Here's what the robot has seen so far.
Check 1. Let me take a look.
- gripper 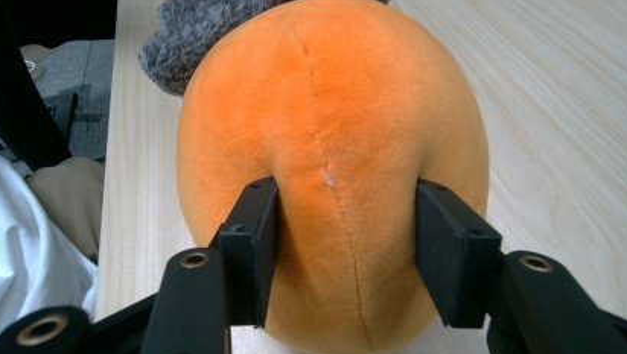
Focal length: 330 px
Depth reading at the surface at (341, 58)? Around 8.9 cm
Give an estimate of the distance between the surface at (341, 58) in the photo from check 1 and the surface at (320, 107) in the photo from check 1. Around 1.5 cm
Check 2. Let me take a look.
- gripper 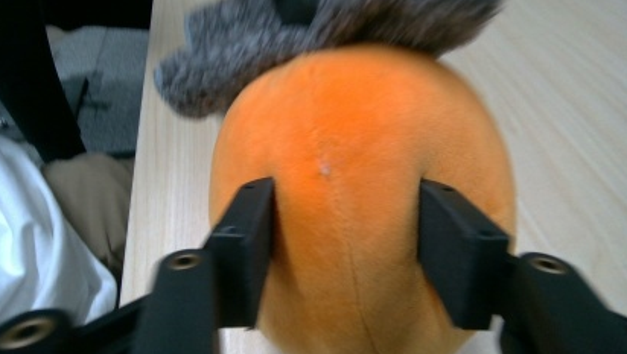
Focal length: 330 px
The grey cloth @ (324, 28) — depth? Around 11.2 cm
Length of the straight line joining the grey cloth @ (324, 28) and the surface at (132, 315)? Around 10.0 cm
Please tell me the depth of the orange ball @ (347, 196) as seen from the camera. Around 8.6 cm
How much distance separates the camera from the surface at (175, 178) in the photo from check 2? Around 20.6 cm
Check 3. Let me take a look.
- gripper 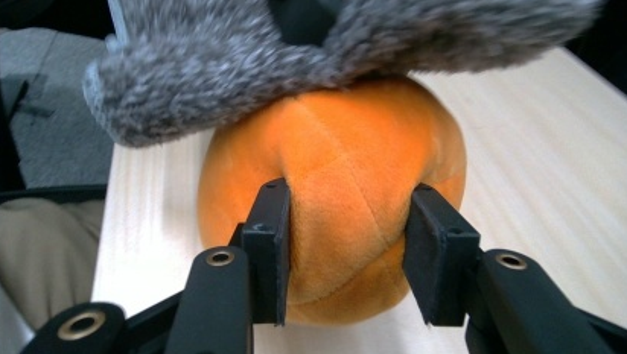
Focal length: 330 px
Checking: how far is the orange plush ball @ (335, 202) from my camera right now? Around 8.3 cm
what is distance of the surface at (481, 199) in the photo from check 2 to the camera Around 10.1 cm
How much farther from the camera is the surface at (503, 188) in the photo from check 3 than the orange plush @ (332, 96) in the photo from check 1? 19.8 cm
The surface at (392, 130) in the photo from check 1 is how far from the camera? Around 8.7 cm
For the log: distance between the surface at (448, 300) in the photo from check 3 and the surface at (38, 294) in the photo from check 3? Around 29.0 cm
